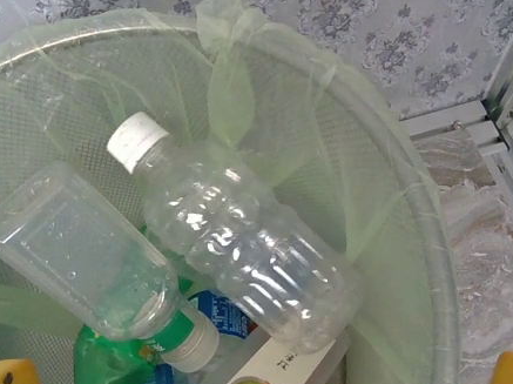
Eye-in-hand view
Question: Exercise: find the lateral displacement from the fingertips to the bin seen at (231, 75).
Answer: It's 0.6 inches to the left.

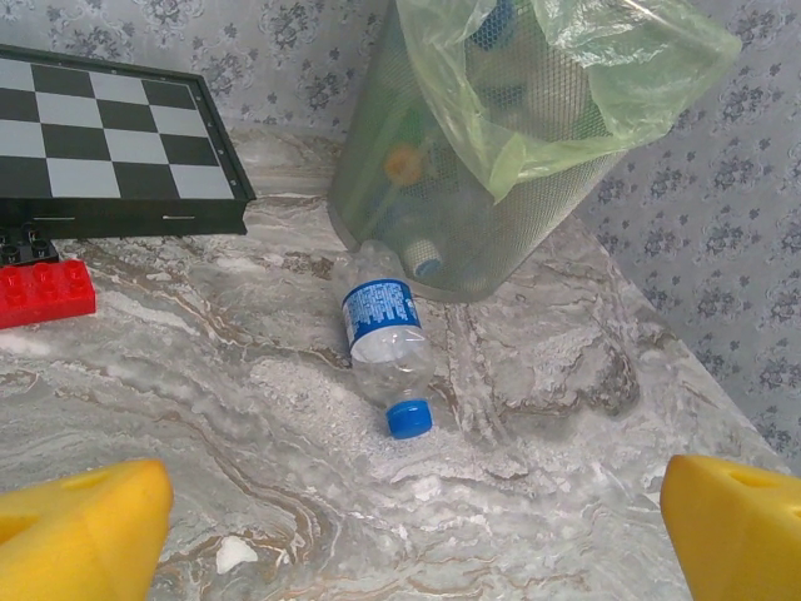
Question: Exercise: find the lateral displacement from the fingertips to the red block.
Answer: It's 8.8 inches to the left.

